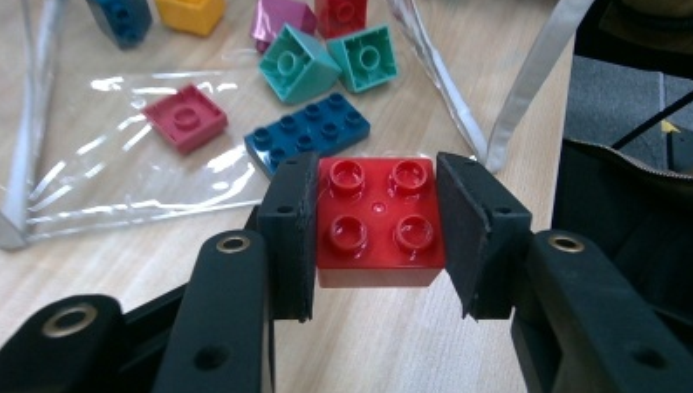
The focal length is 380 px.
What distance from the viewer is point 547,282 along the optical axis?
6.8cm

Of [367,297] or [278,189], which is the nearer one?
[278,189]

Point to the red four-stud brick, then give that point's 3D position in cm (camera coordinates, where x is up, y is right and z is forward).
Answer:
(379, 224), at (-0.8, 1.0, 11.3)

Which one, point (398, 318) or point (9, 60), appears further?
point (9, 60)

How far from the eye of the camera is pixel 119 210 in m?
0.186

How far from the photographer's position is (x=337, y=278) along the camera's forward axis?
0.114 metres

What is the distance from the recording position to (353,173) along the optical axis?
125mm

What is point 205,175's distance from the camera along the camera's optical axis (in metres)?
0.201

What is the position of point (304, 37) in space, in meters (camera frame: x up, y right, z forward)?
(0.094, -0.025, 0.225)

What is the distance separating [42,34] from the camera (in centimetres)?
24.0

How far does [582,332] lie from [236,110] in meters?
0.210

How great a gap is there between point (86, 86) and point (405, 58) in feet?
0.660

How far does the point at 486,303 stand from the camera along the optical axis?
87mm

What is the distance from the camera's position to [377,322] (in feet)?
0.552

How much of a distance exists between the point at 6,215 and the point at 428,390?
190 mm

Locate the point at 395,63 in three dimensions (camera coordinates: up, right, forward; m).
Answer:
(0.083, 0.031, 0.238)

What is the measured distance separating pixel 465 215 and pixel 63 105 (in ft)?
0.766

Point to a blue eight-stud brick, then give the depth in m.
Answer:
(308, 140), 0.204 m
